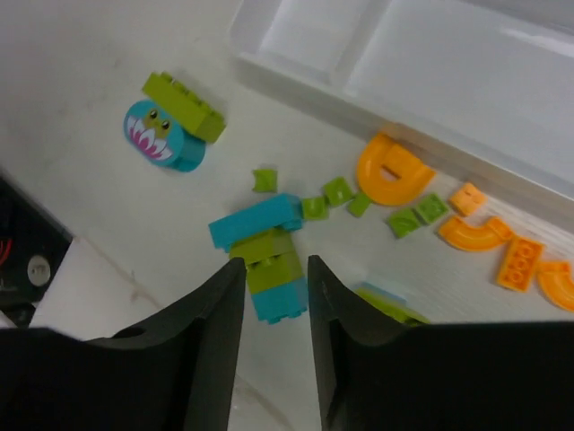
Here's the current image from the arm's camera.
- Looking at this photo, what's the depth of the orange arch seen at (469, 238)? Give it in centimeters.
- Looks like 22.3 cm.
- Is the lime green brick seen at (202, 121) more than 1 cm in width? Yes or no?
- yes
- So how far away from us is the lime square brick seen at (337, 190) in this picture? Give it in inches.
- The depth is 9.9 in.
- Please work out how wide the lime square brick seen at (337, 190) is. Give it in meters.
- My estimate is 0.018 m.
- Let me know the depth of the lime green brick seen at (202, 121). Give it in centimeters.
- About 26.1 cm from the camera.
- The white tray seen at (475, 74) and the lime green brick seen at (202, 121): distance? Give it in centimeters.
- I get 18.9 cm.
